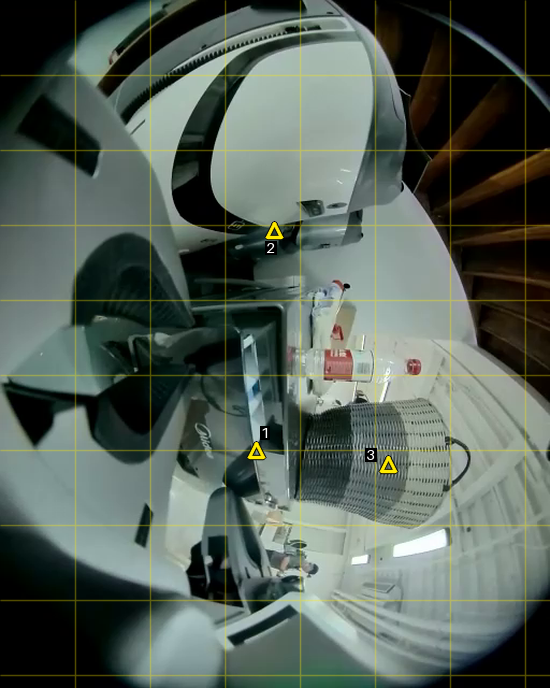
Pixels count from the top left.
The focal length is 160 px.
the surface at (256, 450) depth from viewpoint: 222 millimeters.
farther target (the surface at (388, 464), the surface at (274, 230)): The surface at (274, 230).
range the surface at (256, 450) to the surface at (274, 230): 1048 millimeters.
